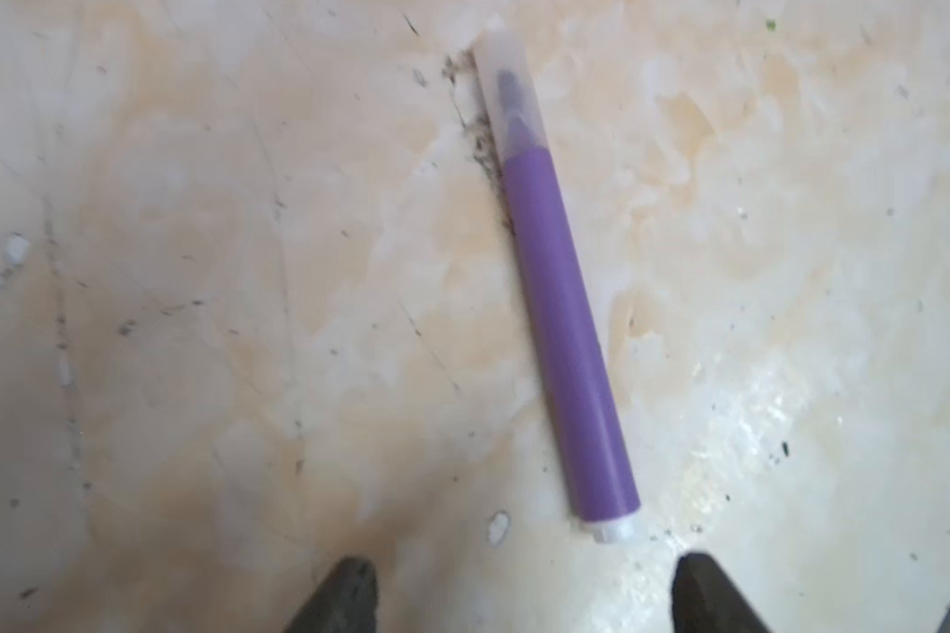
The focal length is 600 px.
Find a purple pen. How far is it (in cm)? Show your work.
Pixel: (568, 346)
Edges: (486, 32), (615, 541)
Span in pixels = sqrt((615 - 486)^2 + (541 - 32)^2) = 525 px
Actual span ≈ 14.0 cm
Distance = focal length * actual span / span in pixels = 600 * 14.0 / 525 = 16.0 cm
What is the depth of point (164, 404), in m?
0.152
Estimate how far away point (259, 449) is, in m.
0.152
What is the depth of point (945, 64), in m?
0.210
